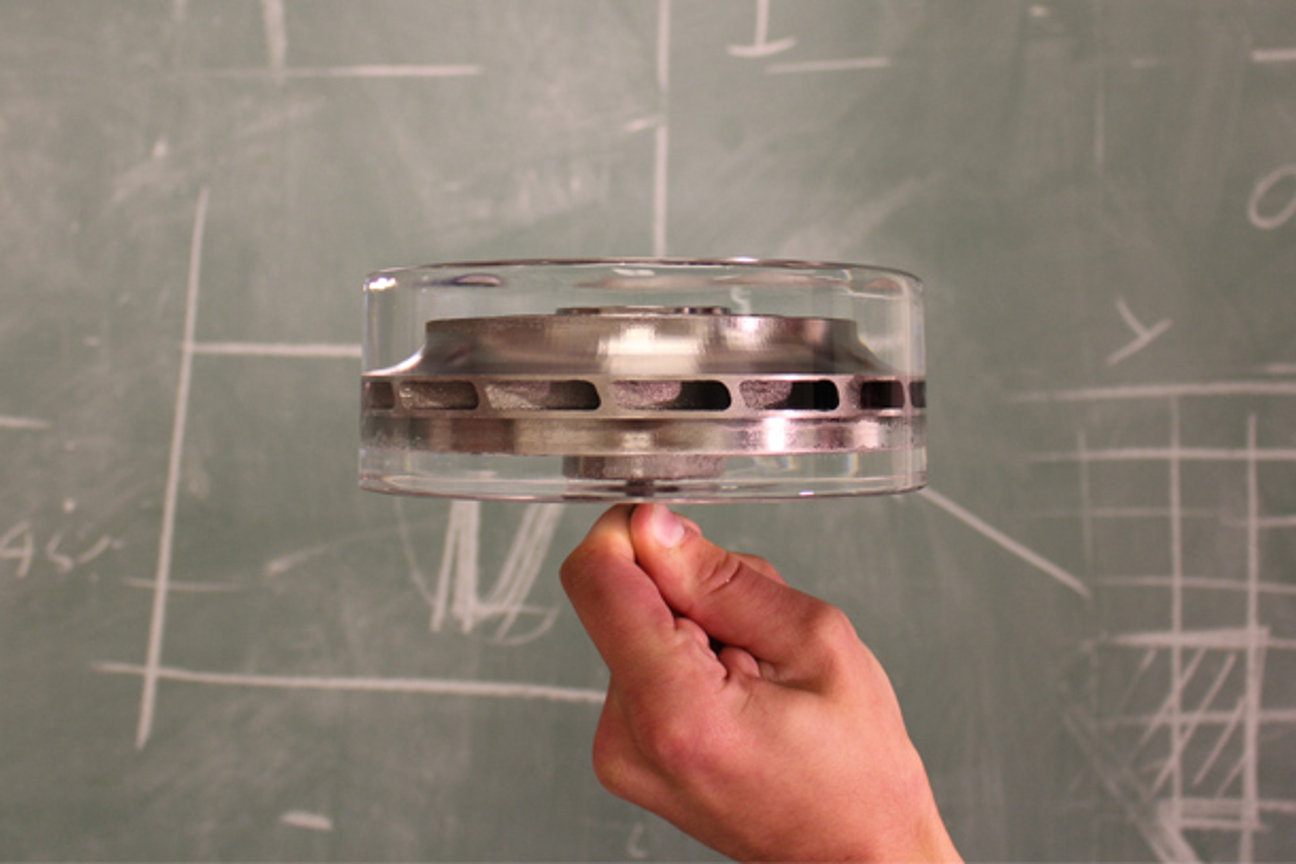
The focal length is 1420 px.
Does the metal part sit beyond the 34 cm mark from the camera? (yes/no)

yes

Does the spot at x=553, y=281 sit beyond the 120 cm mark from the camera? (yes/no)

no

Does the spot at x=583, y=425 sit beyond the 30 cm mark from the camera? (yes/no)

yes

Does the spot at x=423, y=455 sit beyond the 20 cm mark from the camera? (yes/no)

yes

